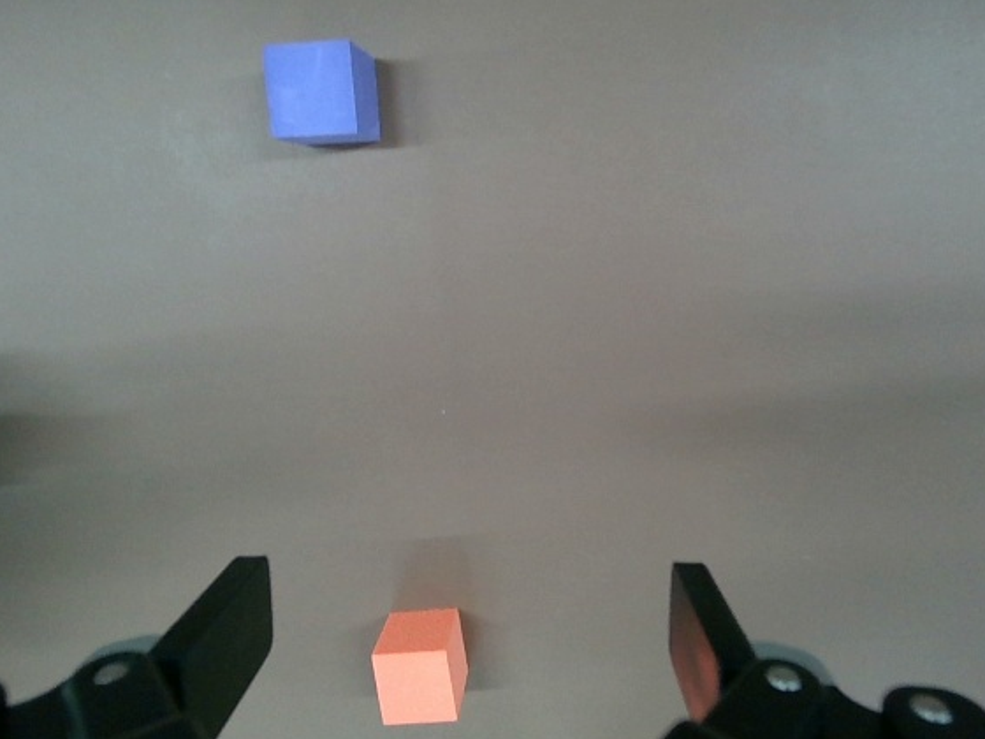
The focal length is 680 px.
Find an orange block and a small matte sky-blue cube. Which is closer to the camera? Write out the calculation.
Orange block: pixel (421, 671), depth ≈ 52.9 cm
Small matte sky-blue cube: pixel (324, 78), depth ≈ 44.9 cm
Compare the depths: 44.9 < 52.9
Answer: small matte sky-blue cube
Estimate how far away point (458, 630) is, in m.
0.57
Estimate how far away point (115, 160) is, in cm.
52.2
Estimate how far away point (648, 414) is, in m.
0.54
